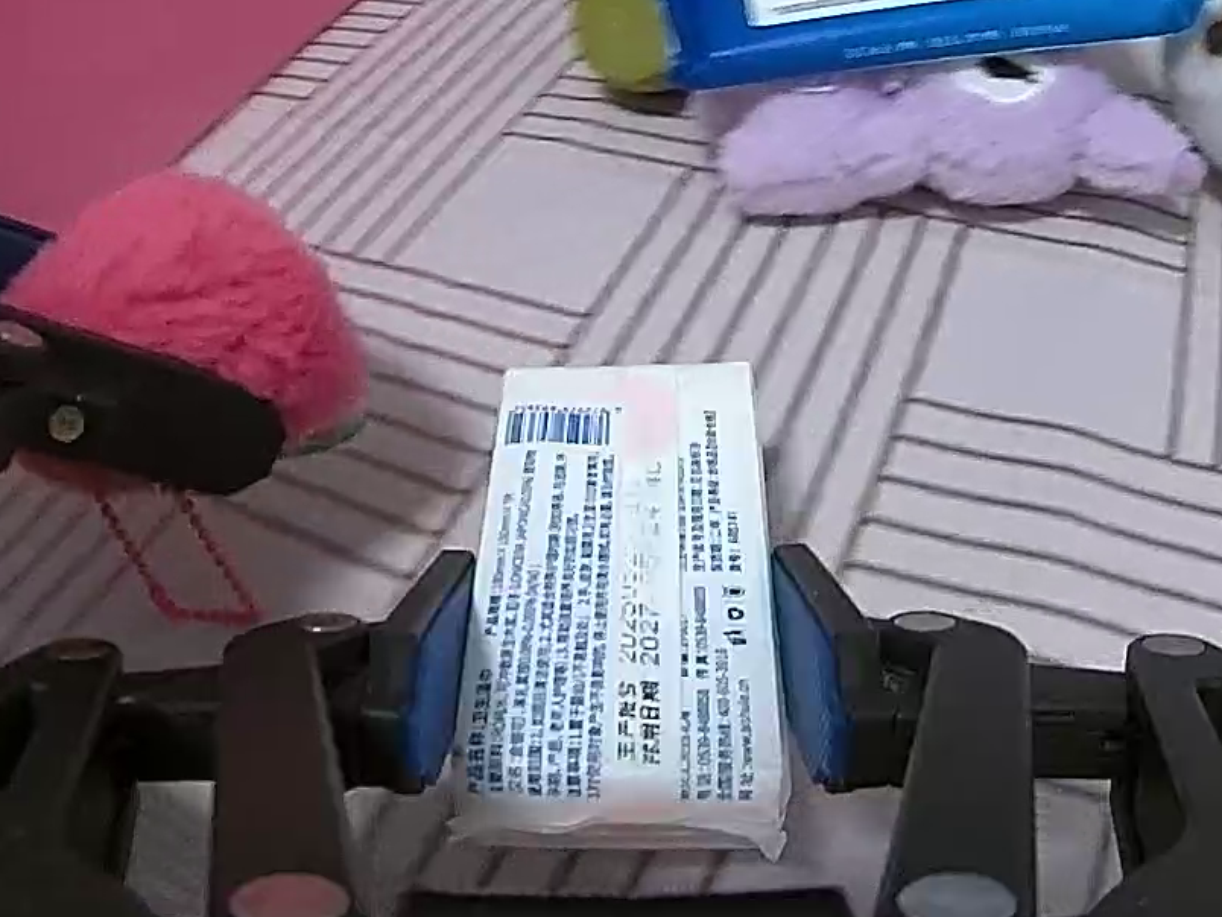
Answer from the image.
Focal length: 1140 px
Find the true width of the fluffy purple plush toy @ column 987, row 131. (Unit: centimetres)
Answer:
about 3 cm
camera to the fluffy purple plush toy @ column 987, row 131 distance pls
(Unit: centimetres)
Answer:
about 25 cm
